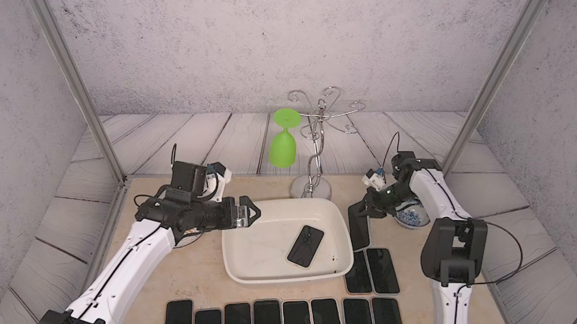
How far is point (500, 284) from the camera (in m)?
0.990
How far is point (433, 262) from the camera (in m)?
0.656
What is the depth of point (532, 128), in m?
0.861
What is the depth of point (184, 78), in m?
0.991
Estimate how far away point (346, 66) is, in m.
0.969
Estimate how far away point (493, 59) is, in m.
0.946
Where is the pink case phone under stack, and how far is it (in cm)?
(309, 236), 105.7 cm
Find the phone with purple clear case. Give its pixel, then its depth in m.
(178, 314), 0.901 m
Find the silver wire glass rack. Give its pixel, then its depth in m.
(325, 110), 0.941 m
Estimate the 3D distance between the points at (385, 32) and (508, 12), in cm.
29.8
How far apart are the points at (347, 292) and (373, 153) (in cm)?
52.7
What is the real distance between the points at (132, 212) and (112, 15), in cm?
59.0
